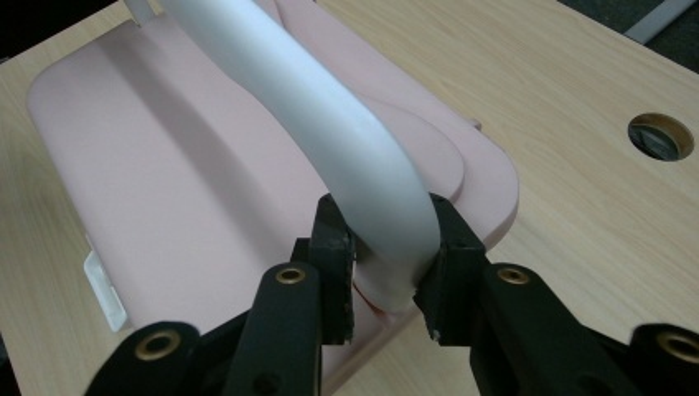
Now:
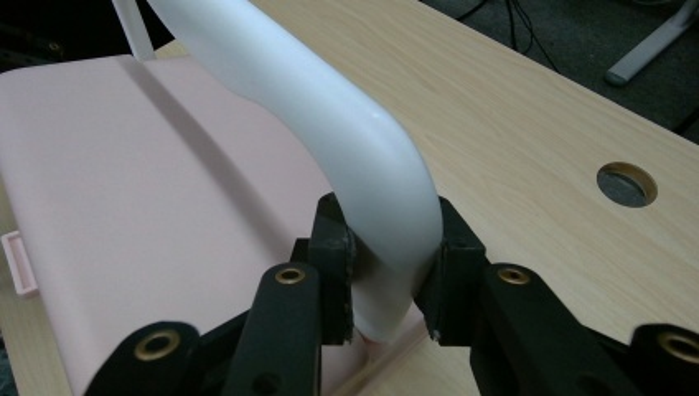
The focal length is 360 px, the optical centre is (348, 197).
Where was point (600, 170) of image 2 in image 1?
[632, 122]
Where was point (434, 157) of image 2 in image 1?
[451, 105]
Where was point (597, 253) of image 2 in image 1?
[626, 208]
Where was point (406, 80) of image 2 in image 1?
[421, 22]
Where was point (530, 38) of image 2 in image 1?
out of view
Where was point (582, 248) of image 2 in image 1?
[610, 203]
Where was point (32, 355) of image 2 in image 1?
[18, 306]
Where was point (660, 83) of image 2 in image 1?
[676, 48]
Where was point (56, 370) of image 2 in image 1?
[45, 322]
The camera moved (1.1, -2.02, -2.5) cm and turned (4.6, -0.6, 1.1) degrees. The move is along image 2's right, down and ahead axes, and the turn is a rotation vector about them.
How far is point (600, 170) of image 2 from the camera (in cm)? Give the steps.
In image 1: (632, 122)
Lens distortion: small
Corrected for the turn = (632, 122) rotated by (-4.6, 0.6, -1.1) degrees = (633, 146)
Shift in x = 633 − 600 = 33 px
Pixels from centre = 633 − 348 = 285 px
Depth = (focal length × move right − pixels from centre × move ahead) / shift = (360 × 1.1 − 285 × (-2.5)) / 33 = (396 − (-712.5)) / 33 = 1108.5 / 33 = 33.6 cm
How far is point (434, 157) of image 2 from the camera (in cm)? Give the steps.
In image 1: (451, 105)
Lens distortion: small
Corrected for the turn = (451, 105) rotated by (-4.6, 0.6, -1.1) degrees = (452, 133)
Shift in y = 133 − 157 = -24 px
Pixels from centre = 133 − 197 = -64 px
Depth = (focal length × move down − pixels from centre × move ahead) / shift = (360 × (-2.02) − (-64) × (-2.5)) / (-24) = (-727.2 − 160) / (-24) = -887.2 / (-24) = 37.0 cm
